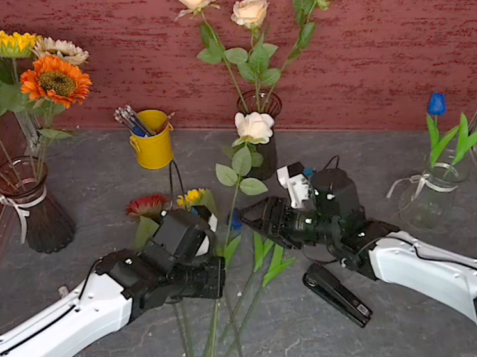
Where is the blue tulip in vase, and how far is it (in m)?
(437, 101), 0.882 m
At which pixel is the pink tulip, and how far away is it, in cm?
(469, 137), 92.0 cm
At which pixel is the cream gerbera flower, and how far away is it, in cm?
(46, 46), 79.8 cm
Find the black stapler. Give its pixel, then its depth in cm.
(317, 278), 91.9 cm
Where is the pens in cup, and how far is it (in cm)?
(125, 114), 102.4 cm
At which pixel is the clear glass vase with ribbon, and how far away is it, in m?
(432, 191), 0.964 m
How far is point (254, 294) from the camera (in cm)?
94.5
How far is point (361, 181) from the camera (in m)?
1.139
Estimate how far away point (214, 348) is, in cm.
88.0
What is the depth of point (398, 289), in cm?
95.8
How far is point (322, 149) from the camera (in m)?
1.188
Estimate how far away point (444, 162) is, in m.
0.970
